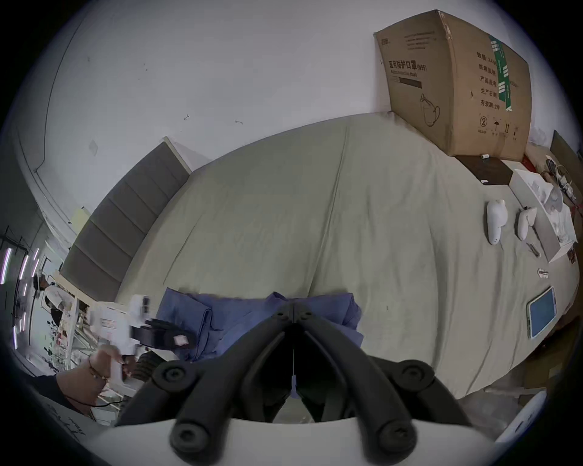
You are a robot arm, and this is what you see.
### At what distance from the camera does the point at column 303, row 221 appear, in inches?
15.6 in.

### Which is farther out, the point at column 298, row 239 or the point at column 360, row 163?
The point at column 360, row 163.

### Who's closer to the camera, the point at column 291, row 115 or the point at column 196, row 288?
The point at column 196, row 288.

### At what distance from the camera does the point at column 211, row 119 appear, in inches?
35.1 in.

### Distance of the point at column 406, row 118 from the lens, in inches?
23.3 in.

